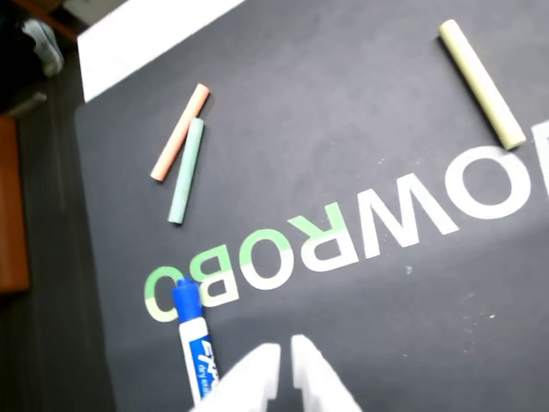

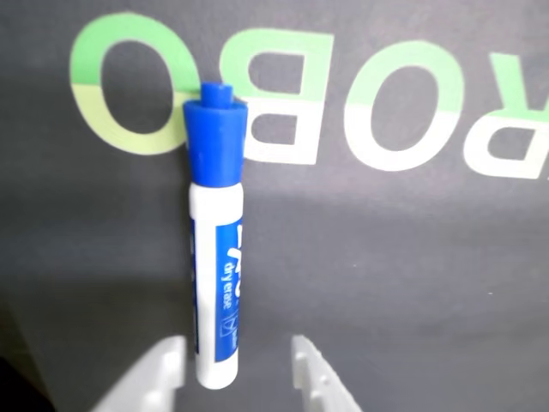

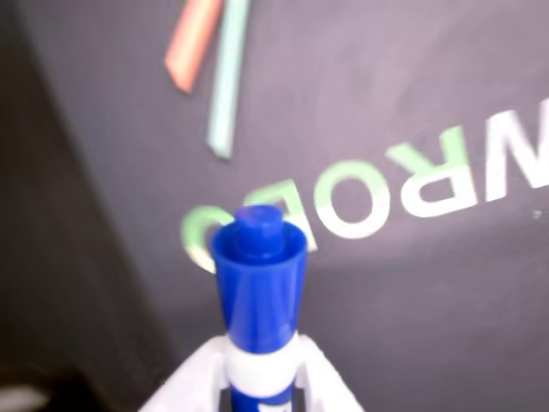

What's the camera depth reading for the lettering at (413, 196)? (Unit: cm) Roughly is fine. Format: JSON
{"answer_cm": 15}

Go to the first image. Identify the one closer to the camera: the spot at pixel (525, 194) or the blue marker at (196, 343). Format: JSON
{"answer": "spot at pixel (525, 194)"}

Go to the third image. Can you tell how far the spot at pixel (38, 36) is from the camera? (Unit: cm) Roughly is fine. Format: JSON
{"answer_cm": 17}

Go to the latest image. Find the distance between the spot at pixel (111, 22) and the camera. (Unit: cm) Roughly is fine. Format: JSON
{"answer_cm": 16}

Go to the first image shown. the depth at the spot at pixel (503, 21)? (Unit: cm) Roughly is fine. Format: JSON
{"answer_cm": 17}

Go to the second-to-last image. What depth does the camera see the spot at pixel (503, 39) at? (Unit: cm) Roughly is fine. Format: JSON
{"answer_cm": 9}

